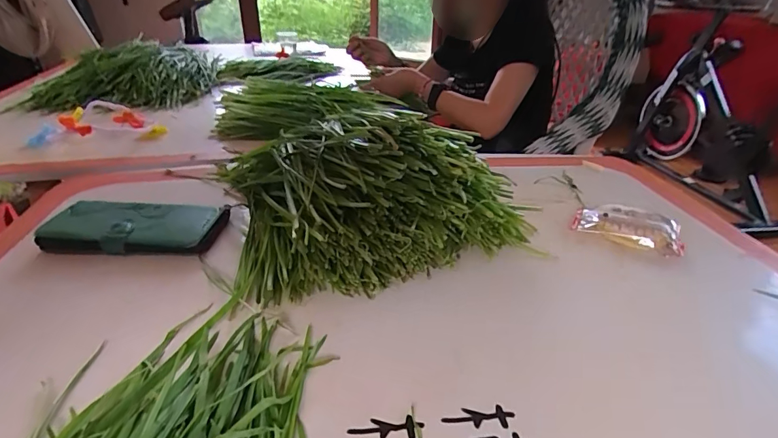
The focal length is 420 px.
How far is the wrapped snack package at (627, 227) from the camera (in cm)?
45.9
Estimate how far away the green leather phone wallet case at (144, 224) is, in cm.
42.6
